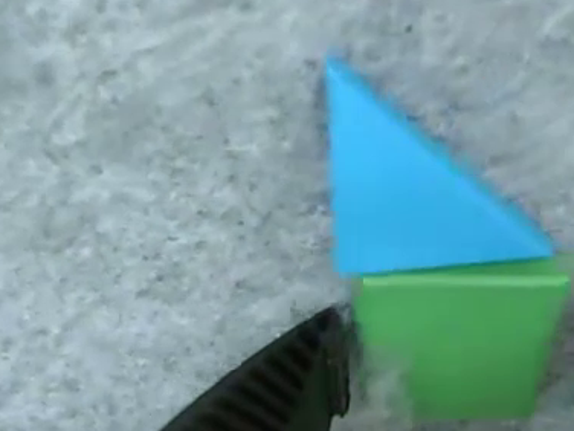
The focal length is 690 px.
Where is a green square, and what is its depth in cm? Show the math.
Location: (464, 330)
Endpoints: (366, 354), (553, 336)
Apparent size = √((553 - 366)² + (354 - 336)²) = 188 px
Physical size ≈ 3.1 cm
Depth = focal length · physical size / apparent size = 690 · 3.1 / 188 = 11.4 cm
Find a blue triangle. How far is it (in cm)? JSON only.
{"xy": [409, 211], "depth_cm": 9.9}
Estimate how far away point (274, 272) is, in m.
0.11
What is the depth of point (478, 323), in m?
0.11
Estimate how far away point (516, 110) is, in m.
0.10
